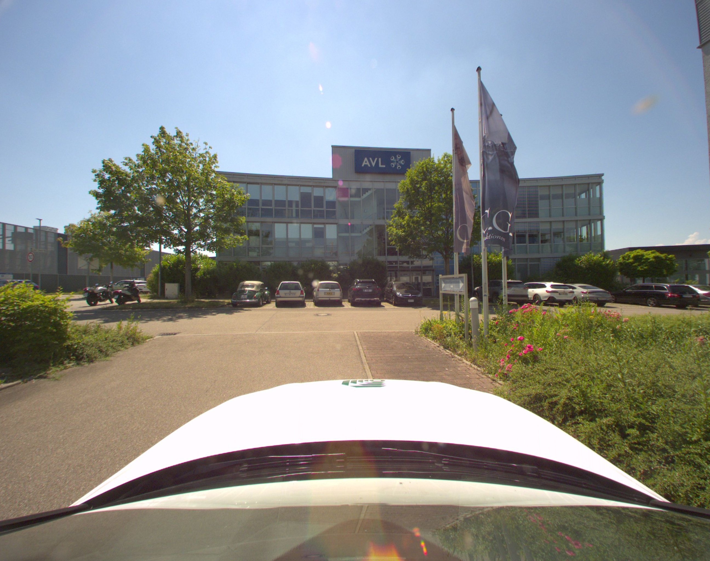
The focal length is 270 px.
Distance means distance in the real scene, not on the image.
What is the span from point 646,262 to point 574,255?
900 cm

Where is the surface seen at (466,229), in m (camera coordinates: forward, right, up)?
(7.50, 3.01, 1.36)

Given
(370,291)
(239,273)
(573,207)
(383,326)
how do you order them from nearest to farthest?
(383,326) → (370,291) → (239,273) → (573,207)

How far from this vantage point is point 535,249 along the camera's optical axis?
26.8m

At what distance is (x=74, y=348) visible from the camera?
513 centimetres

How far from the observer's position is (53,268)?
40.6 metres

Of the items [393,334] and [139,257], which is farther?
[139,257]

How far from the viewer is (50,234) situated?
40179mm

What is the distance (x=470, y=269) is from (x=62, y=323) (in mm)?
23832

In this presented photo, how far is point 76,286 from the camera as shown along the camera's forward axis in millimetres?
30655

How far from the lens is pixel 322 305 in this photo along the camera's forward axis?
16.6m

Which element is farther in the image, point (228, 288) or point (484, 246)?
point (228, 288)

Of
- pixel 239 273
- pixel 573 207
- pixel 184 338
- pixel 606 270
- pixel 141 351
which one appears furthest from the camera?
pixel 573 207

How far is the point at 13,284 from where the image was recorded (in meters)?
5.12

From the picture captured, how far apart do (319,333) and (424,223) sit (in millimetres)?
12153

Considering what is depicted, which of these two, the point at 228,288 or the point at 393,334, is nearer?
the point at 393,334

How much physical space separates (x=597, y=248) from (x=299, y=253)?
29215 mm

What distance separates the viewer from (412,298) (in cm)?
1581

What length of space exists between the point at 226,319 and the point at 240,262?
1238 centimetres

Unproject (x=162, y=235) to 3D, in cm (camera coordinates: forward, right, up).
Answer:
(1545, -1149, 246)

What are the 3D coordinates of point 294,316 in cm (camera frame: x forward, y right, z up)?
(1157, -287, -162)

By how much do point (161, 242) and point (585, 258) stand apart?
101 ft

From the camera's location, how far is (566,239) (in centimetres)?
2640
